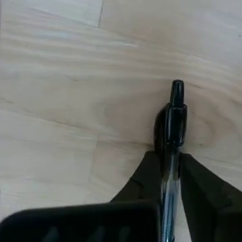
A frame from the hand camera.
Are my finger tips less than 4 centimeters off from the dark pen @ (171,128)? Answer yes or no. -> yes
